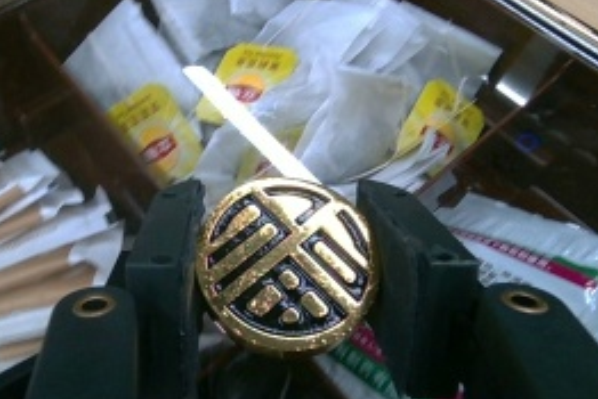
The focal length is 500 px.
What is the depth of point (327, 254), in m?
0.087
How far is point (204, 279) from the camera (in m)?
0.086
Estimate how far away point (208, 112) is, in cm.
16.3
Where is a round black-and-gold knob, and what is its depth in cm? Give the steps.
Location: (286, 265)
Edges: (275, 351), (299, 180)
Apparent size = sqrt((299 - 275)^2 + (351 - 180)^2) = 173 px
Physical size: about 3.1 cm
Depth = focal length * physical size / apparent size = 500 * 3.1 / 173 = 9.0 cm
